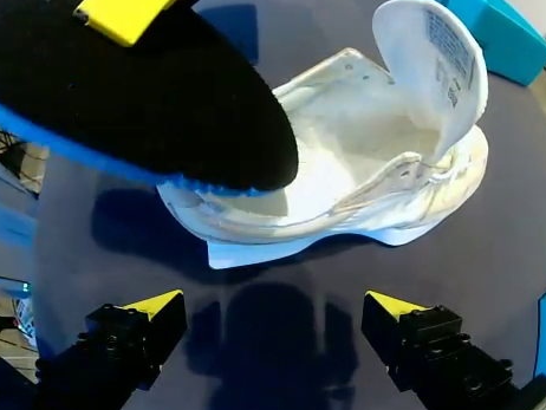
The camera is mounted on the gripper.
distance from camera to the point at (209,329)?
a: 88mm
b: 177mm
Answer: b
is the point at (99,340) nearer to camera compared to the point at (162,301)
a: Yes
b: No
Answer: a
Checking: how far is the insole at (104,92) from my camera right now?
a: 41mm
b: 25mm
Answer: a
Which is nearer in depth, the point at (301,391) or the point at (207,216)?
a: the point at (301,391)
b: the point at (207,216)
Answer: b
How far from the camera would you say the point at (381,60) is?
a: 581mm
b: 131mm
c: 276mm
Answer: c
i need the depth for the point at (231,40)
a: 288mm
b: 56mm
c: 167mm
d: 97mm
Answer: a
